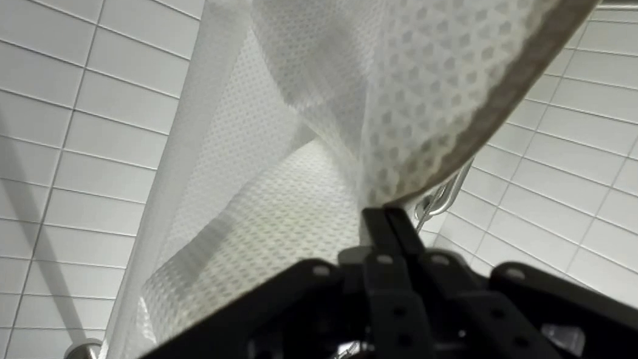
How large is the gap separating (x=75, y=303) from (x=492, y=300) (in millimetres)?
967

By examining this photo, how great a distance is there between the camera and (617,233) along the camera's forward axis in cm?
99.2

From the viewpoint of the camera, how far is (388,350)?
0.274 ft

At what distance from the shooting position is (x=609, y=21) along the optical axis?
3.628 ft

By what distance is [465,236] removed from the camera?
1271 mm

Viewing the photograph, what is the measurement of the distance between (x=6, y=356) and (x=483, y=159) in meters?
1.220

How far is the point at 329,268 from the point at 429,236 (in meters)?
1.268

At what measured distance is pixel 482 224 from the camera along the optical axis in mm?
1233

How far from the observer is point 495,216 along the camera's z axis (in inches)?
47.60

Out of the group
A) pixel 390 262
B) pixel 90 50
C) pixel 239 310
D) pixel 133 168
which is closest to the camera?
pixel 239 310

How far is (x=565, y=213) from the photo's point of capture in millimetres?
1080

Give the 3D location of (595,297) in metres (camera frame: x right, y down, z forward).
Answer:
(0.068, 0.029, 0.111)

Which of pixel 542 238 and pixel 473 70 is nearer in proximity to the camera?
pixel 473 70

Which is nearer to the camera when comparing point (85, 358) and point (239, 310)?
point (239, 310)

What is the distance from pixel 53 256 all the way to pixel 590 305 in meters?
0.924

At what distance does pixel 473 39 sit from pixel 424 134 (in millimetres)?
35

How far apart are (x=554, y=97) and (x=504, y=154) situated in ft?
0.599

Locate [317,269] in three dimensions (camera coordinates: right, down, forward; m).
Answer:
(0.000, 0.024, 0.117)

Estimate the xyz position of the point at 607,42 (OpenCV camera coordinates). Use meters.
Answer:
(0.691, -0.328, 1.097)

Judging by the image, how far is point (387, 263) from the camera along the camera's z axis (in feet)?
0.408

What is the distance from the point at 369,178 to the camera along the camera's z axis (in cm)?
17.0

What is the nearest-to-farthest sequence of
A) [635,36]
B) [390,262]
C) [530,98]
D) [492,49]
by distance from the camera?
[390,262], [492,49], [635,36], [530,98]

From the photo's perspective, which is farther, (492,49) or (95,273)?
(95,273)
